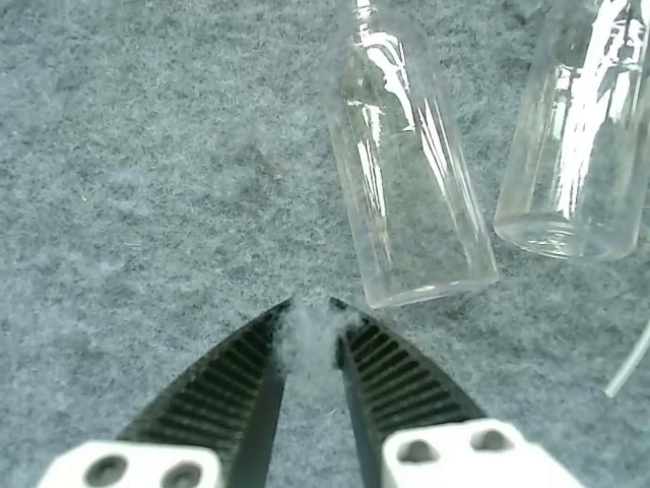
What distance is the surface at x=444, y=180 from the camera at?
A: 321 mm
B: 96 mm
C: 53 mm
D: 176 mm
D
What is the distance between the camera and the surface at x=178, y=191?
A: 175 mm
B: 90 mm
A
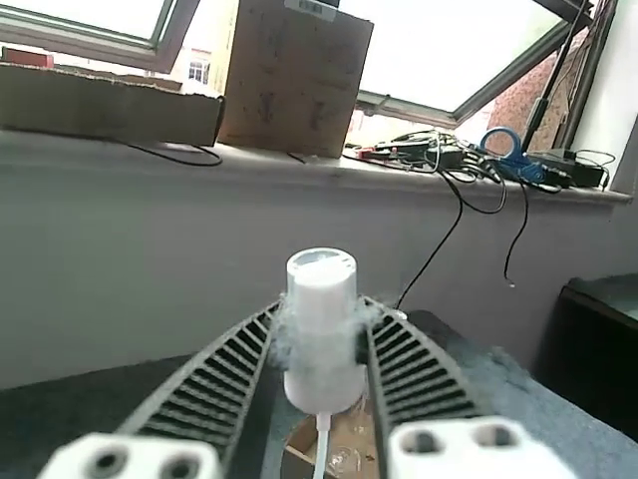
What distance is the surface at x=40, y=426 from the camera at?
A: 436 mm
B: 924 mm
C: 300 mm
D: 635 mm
A
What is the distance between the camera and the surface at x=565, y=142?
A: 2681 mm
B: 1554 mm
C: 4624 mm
B
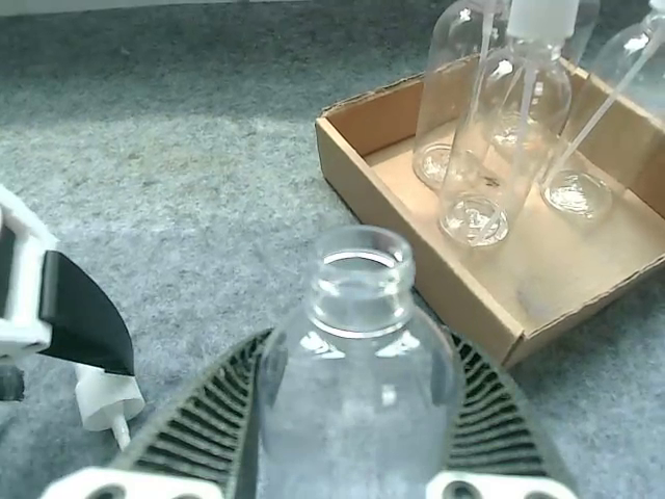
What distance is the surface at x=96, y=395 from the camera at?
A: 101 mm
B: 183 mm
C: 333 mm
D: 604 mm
B
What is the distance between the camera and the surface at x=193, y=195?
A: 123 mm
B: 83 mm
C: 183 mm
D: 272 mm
D
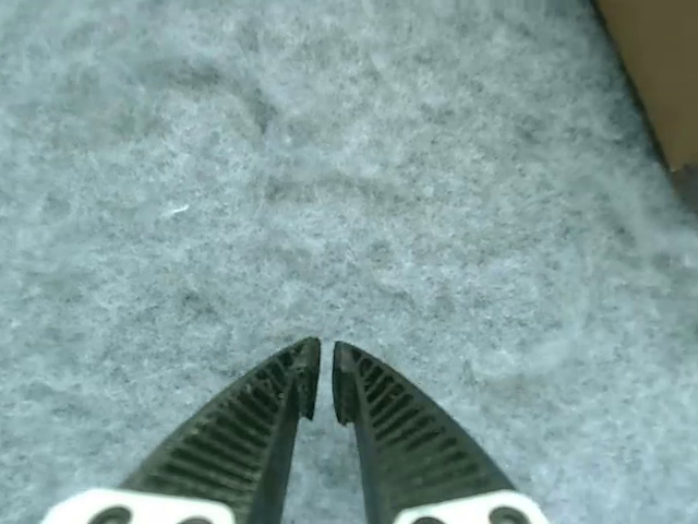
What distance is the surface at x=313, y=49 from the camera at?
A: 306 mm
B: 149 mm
B
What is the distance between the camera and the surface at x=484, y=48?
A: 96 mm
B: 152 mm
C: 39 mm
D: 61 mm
B
